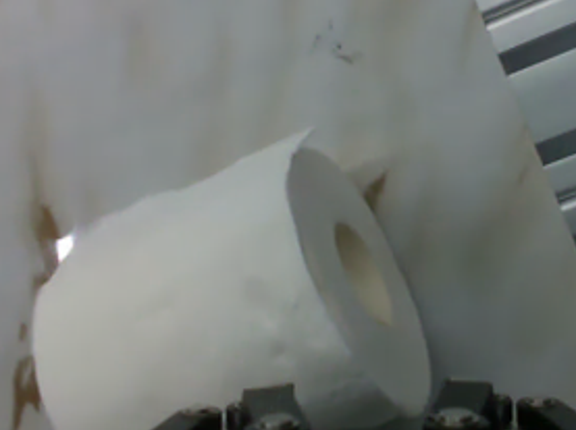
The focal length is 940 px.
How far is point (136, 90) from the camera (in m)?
0.415
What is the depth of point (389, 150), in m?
0.391
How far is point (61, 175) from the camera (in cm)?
42.4
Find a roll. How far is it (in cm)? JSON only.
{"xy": [225, 291], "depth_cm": 30.4}
